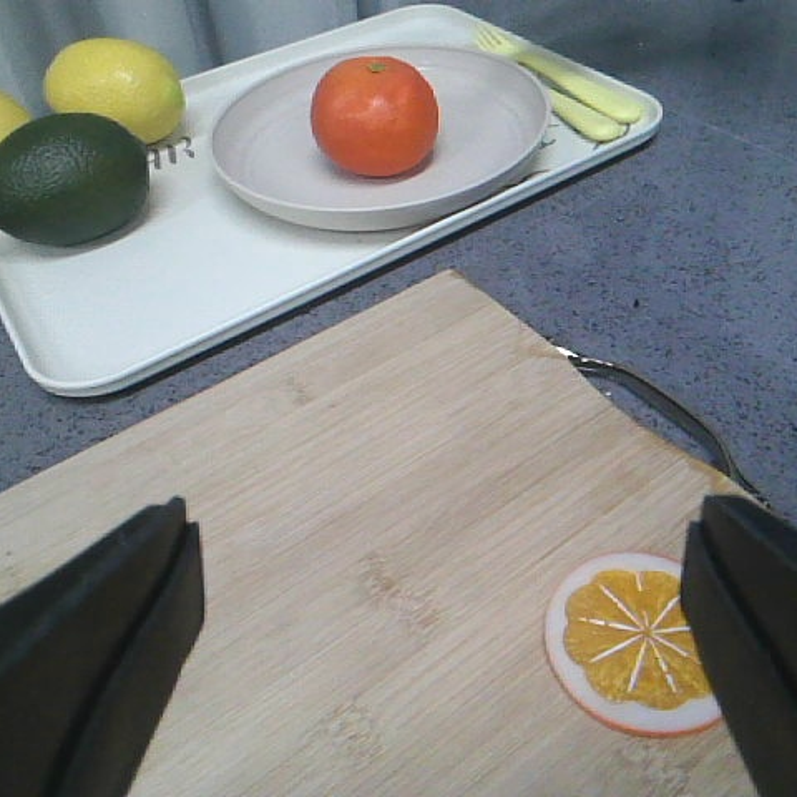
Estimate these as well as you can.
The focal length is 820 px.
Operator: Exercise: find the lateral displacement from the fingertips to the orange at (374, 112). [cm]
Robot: 2.9 cm to the left
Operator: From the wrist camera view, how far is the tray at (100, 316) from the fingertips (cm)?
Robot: About 32.6 cm
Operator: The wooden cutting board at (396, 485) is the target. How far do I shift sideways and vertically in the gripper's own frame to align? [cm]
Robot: 1.3 cm to the left / 7.2 cm down
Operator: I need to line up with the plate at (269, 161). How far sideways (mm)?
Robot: 96 mm to the left
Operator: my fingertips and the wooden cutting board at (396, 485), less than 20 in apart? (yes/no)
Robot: Yes
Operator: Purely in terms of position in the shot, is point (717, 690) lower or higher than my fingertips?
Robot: Lower
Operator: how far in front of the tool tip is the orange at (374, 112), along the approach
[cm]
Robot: About 35.1 cm
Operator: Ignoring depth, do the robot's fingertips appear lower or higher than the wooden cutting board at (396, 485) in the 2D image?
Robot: Lower
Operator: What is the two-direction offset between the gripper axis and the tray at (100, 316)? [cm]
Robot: 15.8 cm to the left / 4.4 cm down
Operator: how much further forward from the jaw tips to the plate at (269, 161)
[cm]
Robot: About 40.6 cm
